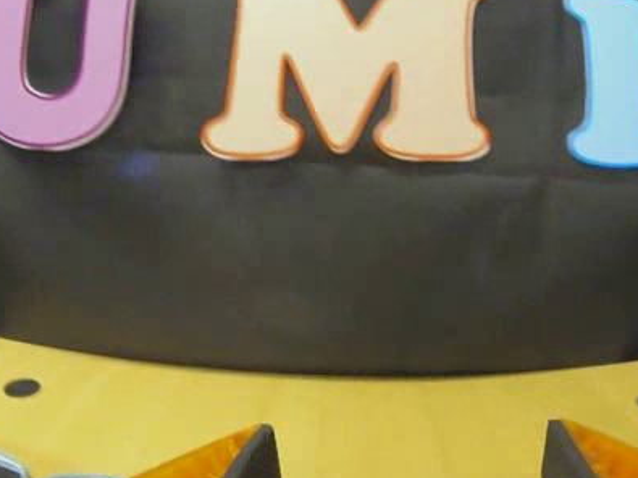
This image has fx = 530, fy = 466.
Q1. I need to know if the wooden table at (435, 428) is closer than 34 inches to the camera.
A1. Yep

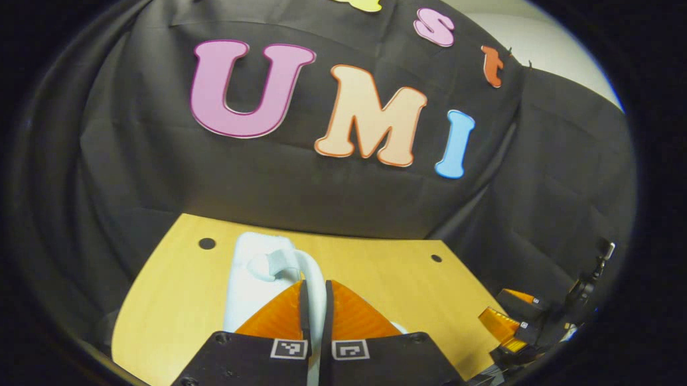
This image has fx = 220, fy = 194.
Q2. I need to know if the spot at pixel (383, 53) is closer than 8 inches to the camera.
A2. Nope

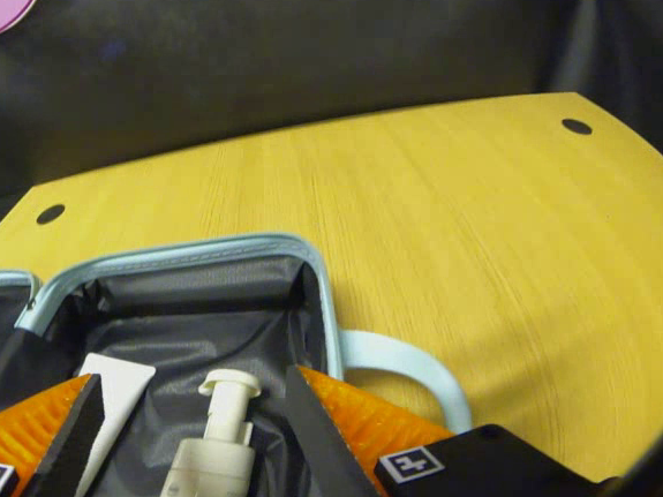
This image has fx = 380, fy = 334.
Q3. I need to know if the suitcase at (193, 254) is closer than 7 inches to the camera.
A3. Nope

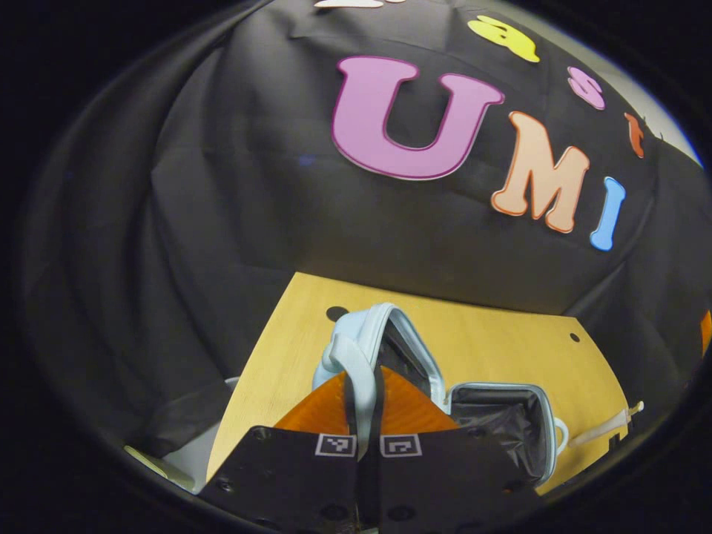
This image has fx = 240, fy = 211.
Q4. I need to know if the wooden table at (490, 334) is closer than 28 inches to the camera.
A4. Yep

